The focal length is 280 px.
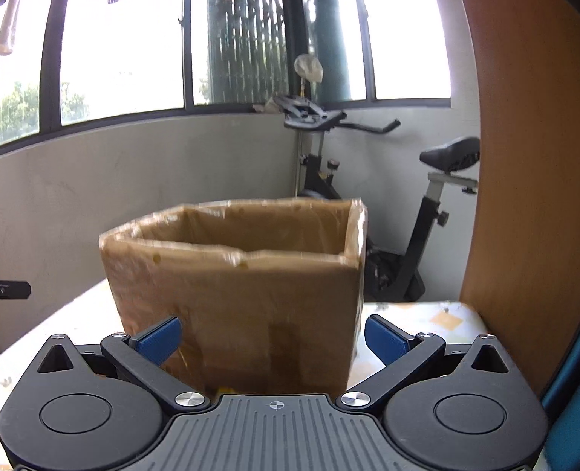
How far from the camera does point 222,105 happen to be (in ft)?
4.687

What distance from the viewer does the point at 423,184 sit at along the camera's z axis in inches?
44.92

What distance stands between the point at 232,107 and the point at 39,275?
1.326m

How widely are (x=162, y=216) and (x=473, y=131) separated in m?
1.122

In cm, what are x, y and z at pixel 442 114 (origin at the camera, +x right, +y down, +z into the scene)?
(64.5, -51.6, 98.6)

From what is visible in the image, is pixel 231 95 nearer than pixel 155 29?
No

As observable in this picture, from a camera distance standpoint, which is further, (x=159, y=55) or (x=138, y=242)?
(x=159, y=55)

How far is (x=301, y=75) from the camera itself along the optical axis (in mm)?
1529

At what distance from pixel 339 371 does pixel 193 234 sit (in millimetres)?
337

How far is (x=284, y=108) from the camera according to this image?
116.7 cm

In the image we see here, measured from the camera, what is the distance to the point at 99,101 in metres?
1.046

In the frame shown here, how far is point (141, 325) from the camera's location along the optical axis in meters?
0.290

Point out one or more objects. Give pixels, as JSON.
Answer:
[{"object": "wooden panel", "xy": [531, 176]}]

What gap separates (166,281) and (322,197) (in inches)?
42.78

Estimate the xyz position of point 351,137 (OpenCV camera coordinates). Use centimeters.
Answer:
(32.5, -51.6, 139.6)

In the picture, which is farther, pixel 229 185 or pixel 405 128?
pixel 229 185

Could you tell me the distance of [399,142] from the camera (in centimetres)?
118.9

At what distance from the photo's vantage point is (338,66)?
1498 millimetres
